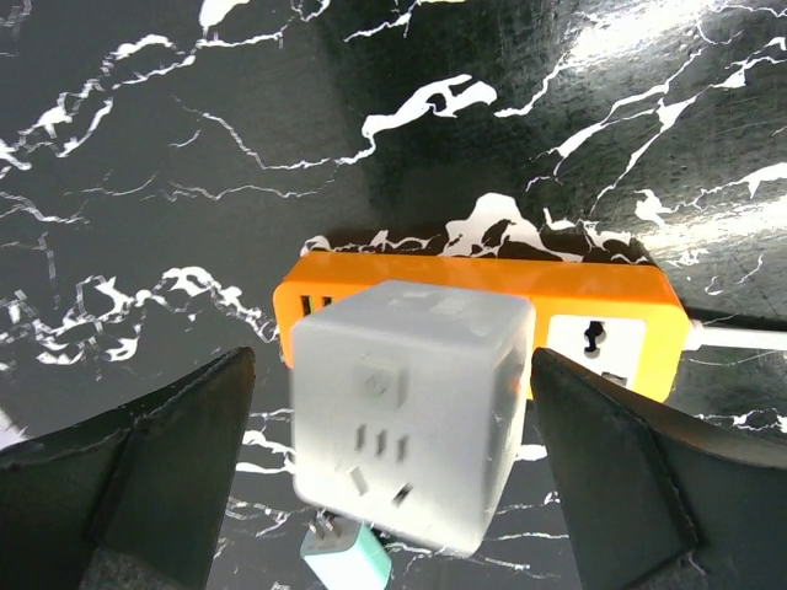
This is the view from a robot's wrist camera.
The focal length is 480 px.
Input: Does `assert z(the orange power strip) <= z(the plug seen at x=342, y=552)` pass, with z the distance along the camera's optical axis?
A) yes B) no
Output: A
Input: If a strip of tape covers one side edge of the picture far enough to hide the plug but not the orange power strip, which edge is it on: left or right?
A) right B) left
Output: B
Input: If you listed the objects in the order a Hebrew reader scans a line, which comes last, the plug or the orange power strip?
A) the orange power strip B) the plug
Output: B
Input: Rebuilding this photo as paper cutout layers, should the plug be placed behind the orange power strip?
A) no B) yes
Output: B
